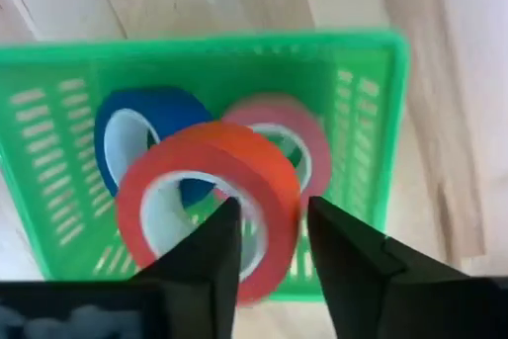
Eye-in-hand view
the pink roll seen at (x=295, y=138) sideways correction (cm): right: 0.9
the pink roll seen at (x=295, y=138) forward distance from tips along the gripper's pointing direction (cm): 4.7
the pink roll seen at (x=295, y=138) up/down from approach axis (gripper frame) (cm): up: 1.3
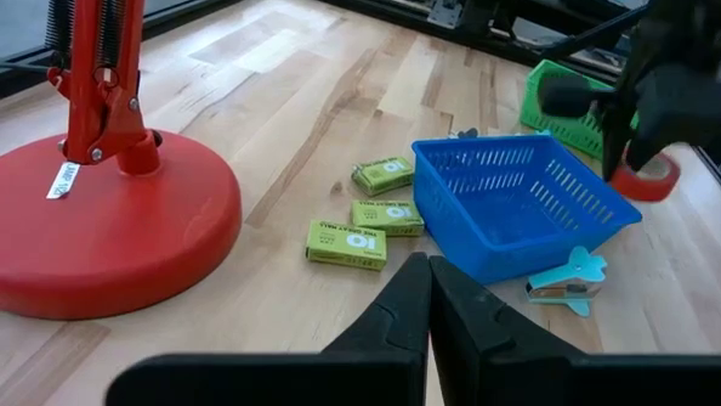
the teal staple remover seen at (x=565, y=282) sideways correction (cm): right: 12.7
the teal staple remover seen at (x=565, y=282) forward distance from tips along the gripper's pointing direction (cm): 17.5
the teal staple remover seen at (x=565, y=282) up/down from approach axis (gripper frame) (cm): down: 10.9
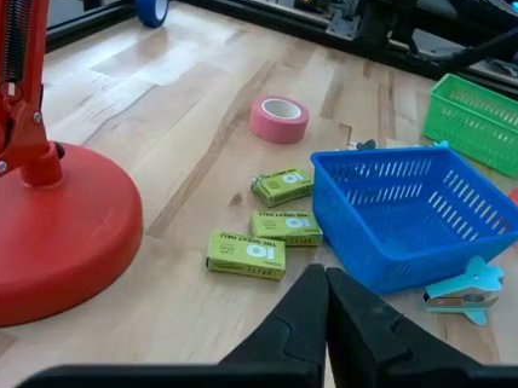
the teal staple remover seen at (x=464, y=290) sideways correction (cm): right: 12.9
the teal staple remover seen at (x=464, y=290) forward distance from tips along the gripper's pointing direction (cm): 17.7
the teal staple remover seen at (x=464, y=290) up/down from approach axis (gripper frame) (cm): down: 10.7
